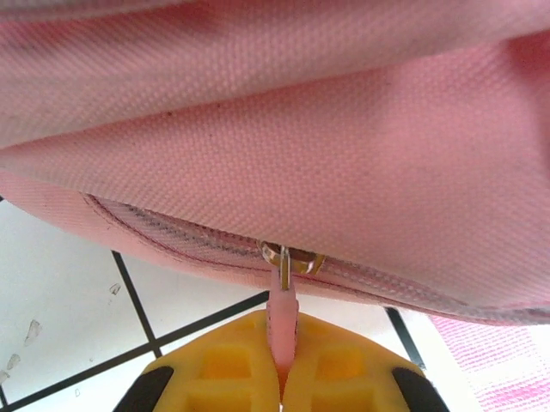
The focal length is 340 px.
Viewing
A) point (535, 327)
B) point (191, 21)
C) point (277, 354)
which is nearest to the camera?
point (191, 21)

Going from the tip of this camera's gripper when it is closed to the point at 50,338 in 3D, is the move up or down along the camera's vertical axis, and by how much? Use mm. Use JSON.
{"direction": "down", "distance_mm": 31}

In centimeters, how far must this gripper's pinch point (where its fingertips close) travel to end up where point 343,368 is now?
2.7

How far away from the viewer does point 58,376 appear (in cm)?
16.5

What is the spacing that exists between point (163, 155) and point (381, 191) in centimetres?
3.4

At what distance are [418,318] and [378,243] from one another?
78mm

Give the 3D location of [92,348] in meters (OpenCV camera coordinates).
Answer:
(-0.086, 0.066, 0.159)

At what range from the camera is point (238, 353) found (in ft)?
0.232

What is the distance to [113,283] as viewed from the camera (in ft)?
0.508

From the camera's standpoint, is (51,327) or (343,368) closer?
(343,368)

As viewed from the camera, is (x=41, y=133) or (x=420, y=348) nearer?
(x=41, y=133)

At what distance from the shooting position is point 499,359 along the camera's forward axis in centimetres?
11.1

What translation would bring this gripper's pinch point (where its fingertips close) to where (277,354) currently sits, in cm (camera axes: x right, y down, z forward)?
(-0.1, -0.5, -2.6)

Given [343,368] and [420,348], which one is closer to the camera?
[343,368]

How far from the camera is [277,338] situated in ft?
0.229

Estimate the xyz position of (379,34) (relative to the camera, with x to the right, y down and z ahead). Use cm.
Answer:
(1.3, -2.2, 4.2)

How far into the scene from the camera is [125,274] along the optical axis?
0.502 feet

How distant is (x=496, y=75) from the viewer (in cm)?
4.6

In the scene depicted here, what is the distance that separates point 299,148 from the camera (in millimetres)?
51

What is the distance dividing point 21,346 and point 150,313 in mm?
81

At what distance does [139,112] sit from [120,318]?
0.132 m

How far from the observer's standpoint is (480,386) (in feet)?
0.371

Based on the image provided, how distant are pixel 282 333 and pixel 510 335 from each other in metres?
0.088

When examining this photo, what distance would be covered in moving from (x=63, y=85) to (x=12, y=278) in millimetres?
171

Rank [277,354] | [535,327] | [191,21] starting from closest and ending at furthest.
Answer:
[191,21] → [277,354] → [535,327]

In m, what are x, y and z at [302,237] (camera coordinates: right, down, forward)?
(0.005, 0.005, 0.057)

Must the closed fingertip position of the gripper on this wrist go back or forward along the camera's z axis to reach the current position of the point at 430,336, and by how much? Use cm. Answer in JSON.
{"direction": "forward", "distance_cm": 2.4}
